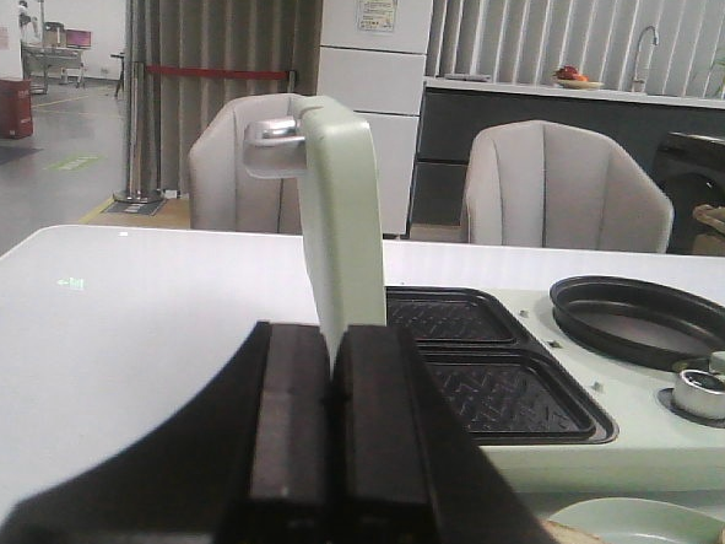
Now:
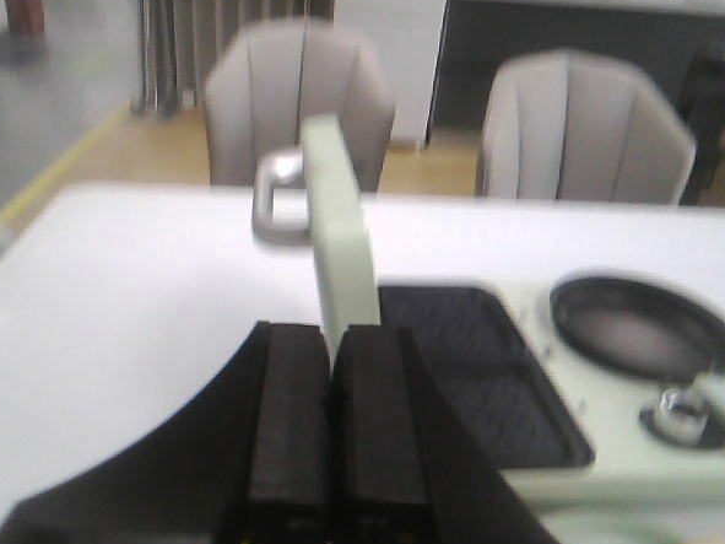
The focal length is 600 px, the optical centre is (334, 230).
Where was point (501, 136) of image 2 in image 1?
[483, 193]
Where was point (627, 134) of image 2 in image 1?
[606, 192]
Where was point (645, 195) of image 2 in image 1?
[630, 251]
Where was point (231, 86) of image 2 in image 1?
[215, 152]
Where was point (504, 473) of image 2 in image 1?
[519, 445]
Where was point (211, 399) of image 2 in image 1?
on the gripper
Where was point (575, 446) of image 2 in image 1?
[593, 423]
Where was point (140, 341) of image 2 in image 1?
[112, 354]
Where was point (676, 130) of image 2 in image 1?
[654, 186]
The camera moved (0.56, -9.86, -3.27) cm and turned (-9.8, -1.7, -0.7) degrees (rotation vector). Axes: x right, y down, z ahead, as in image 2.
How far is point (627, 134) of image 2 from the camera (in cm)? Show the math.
Same point in image 1: (606, 192)
Lens distortion: small
Without the rotation = (606, 192) rotated by (9.8, 1.7, 0.7) degrees = (636, 89)
Parallax in y = 89 − 134 = -45 px
Pixels from centre = 89 − 230 = -141 px
Depth = (focal length × move down − pixels from centre × move ahead) ÷ parallax = (600 × (-9.86) − (-141) × (-3.27)) ÷ (-45) = (-5916 − 461.07) ÷ (-45) = -6377.07 ÷ (-45) = 141.7 cm
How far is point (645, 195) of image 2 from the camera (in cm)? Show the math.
Same point in image 1: (630, 251)
Lens distortion: small
Without the rotation = (630, 251) rotated by (9.8, 1.7, 0.7) degrees = (655, 151)
Parallax in y = 151 − 195 = -44 px
Pixels from centre = 151 − 230 = -79 px
Depth = (focal length × move down − pixels from centre × move ahead) ÷ parallax = (600 × (-9.86) − (-79) × (-3.27)) ÷ (-44) = (-5916 − 258.33) ÷ (-44) = -6174.33 ÷ (-44) = 140.3 cm
